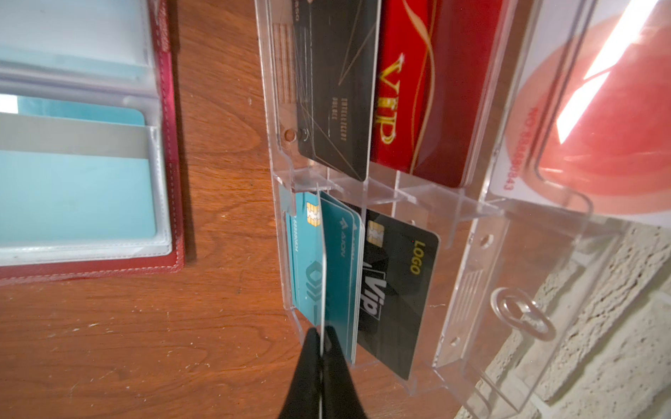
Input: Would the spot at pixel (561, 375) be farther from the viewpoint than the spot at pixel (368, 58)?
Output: yes
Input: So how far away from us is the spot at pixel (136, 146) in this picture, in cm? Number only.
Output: 9.7
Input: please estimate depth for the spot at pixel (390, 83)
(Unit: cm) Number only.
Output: 6.9
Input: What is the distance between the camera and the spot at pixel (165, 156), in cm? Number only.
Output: 10.8
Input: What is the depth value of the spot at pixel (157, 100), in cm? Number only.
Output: 9.7
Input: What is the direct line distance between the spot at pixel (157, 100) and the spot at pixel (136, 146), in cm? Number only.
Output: 2.1
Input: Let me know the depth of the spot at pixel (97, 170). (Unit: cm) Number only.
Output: 9.5
